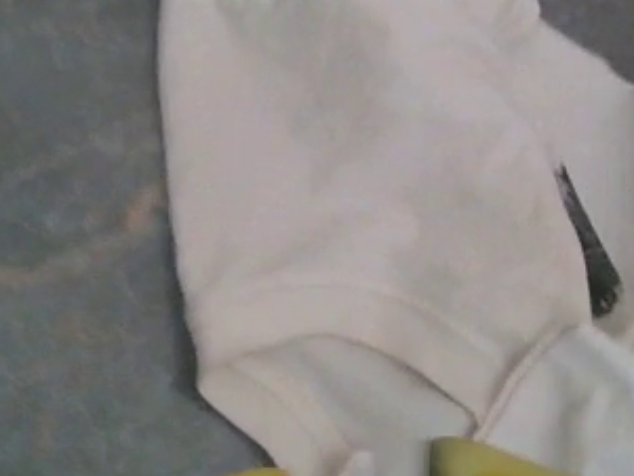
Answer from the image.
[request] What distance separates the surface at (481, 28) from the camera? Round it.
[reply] I'd estimate 41 centimetres.
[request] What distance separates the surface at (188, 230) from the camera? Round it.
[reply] I'd estimate 33 centimetres.
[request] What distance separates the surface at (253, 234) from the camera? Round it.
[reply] I'd estimate 34 centimetres.
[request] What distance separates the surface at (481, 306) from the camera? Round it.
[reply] I'd estimate 37 centimetres.
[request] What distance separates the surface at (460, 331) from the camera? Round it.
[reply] I'd estimate 36 centimetres.
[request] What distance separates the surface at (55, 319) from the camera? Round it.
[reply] I'd estimate 30 centimetres.
